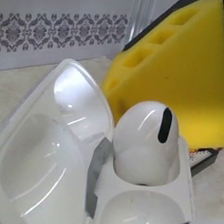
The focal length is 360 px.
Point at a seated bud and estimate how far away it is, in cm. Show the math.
Position in the image: (143, 141)
Edges: (113, 143), (178, 143)
Apparent size = 178 - 113 = 65 px
Physical size: about 1.5 cm
Depth = focal length * physical size / apparent size = 360 * 1.5 / 65 = 8.3 cm
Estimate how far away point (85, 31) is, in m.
0.780
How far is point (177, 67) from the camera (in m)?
0.121
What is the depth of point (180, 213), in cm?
6.8
